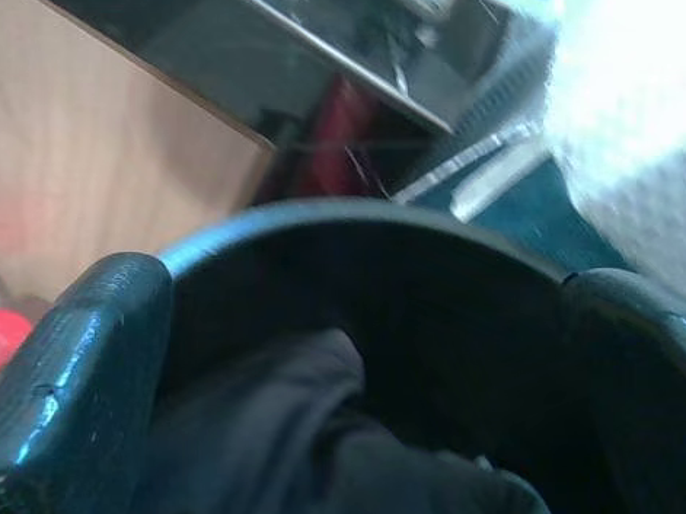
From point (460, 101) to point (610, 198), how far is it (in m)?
0.159

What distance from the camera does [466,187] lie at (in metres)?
0.321

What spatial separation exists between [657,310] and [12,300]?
0.961 metres

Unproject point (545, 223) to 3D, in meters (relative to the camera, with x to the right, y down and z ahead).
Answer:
(0.095, -0.016, 0.278)

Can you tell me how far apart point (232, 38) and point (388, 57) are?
10.7cm

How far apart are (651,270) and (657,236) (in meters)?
0.019

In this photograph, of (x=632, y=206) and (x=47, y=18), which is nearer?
(x=632, y=206)

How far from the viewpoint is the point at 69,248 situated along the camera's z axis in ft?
2.404

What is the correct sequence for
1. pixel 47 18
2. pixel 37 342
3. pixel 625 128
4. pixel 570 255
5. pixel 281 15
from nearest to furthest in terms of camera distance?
pixel 37 342
pixel 625 128
pixel 570 255
pixel 281 15
pixel 47 18

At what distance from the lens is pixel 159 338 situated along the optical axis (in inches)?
3.62

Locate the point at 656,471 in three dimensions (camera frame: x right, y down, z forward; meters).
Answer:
(0.041, 0.028, 0.080)

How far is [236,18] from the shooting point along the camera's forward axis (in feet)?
1.216

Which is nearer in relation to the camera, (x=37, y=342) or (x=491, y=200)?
(x=37, y=342)

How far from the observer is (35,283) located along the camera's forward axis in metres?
0.845

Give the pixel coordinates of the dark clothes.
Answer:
(312, 460)

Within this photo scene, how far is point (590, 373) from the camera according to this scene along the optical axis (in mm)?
97

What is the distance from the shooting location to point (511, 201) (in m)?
0.288

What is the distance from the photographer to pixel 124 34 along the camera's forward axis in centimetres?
43.0
